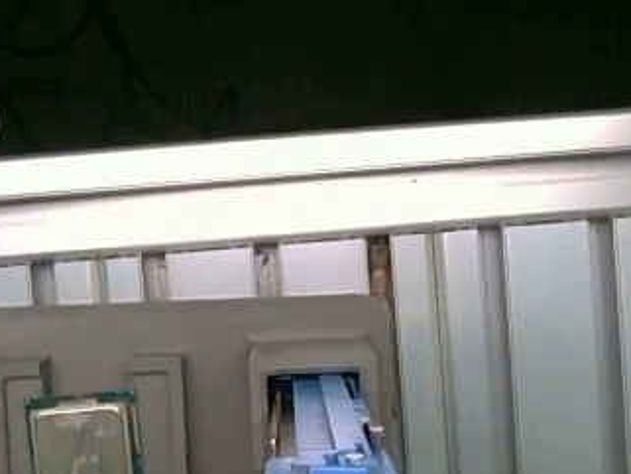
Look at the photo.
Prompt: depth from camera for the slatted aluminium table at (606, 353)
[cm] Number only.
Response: 28.2

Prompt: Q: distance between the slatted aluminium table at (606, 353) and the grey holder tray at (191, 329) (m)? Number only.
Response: 0.148

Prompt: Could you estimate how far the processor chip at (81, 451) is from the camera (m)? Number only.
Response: 0.255

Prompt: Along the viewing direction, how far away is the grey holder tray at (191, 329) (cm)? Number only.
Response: 26.7

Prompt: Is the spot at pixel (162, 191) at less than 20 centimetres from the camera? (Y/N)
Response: N.

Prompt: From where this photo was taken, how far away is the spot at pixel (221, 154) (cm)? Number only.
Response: 27.4

